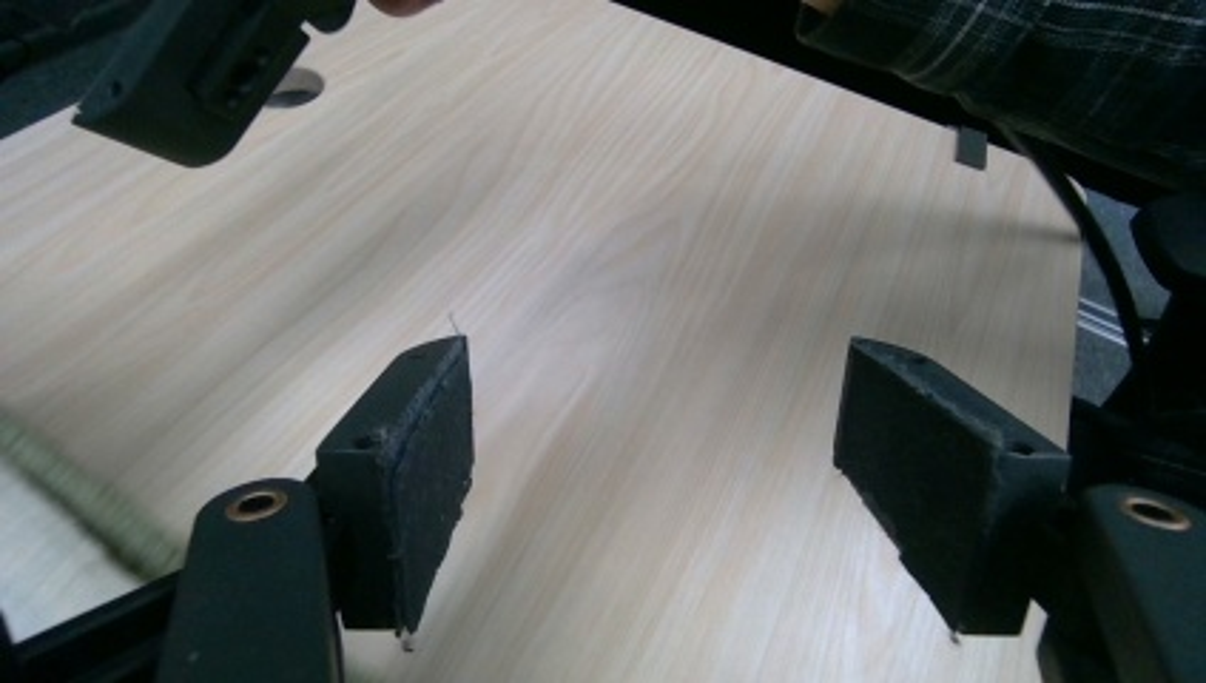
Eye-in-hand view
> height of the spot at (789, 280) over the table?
Roughly 0 millimeters
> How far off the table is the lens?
Roughly 261 millimeters
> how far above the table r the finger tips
Roughly 165 millimeters
